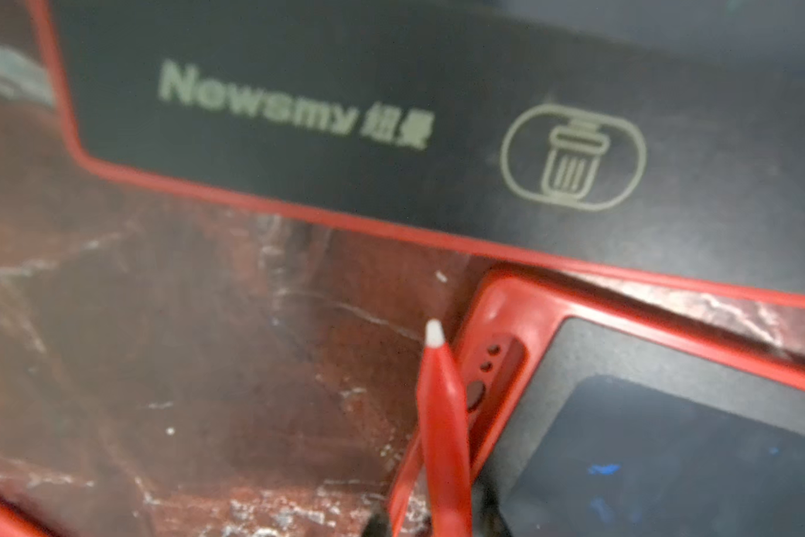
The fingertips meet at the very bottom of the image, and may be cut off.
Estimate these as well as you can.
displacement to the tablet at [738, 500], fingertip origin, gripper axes Right: 7.1 cm, up: 0.7 cm, back: 0.0 cm
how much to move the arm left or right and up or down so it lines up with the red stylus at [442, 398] Right: 0.1 cm, up: 4.0 cm
